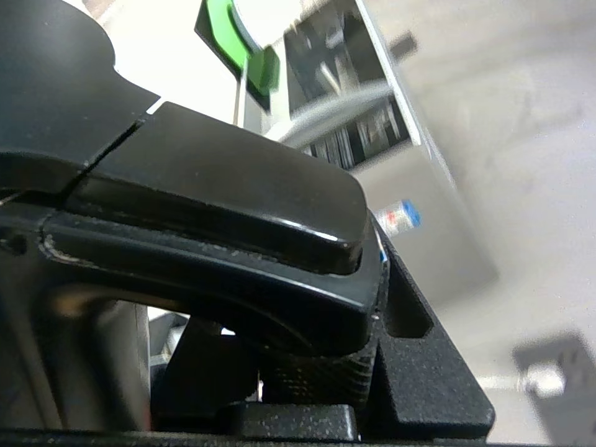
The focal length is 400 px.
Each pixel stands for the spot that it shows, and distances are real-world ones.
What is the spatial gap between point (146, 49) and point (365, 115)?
1.121 ft

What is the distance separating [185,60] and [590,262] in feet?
2.291

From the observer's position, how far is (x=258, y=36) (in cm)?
85.4

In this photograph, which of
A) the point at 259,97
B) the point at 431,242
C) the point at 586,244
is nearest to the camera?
the point at 431,242

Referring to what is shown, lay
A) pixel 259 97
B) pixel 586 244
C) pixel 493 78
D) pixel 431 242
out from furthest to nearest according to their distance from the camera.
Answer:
pixel 493 78, pixel 259 97, pixel 586 244, pixel 431 242

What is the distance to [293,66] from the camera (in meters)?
0.680

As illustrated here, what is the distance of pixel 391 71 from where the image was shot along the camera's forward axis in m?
0.505

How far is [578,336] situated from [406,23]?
3.231 ft

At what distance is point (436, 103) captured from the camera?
37.70 inches

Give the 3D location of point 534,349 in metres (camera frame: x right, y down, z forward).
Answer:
(0.334, 0.178, 0.589)

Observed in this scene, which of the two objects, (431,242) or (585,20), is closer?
(431,242)

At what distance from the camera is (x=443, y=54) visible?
103.8cm

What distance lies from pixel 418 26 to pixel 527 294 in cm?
85.8

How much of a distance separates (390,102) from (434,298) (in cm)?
33.8

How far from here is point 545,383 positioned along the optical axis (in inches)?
22.09

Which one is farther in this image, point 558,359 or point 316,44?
point 316,44

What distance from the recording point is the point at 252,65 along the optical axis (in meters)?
0.805

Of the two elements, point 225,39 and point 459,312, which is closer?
point 459,312

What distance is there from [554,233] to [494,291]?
13.0 centimetres

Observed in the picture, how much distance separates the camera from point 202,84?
2.233ft

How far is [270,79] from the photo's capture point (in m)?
0.783

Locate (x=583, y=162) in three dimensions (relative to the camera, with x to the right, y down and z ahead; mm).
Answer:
(470, -101, 691)

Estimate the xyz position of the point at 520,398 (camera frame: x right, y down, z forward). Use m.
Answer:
(0.306, 0.242, 0.571)
